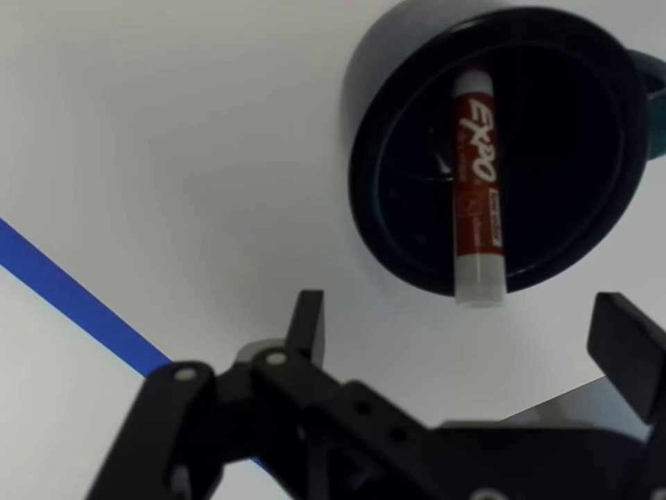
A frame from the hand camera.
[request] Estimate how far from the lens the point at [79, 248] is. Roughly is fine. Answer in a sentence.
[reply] Measured from the camera, the point at [79, 248] is 277mm away.
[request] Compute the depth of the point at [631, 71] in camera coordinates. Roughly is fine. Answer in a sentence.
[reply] In this image, the depth of the point at [631, 71] is roughly 148mm.
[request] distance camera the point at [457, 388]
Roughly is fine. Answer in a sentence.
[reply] The point at [457, 388] sits 356mm from the camera.
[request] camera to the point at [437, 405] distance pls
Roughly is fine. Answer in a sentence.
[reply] The picture puts the point at [437, 405] at a depth of 364mm.
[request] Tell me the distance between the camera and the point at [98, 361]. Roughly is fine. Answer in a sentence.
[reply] From the viewpoint of this photo, the point at [98, 361] is 323mm away.
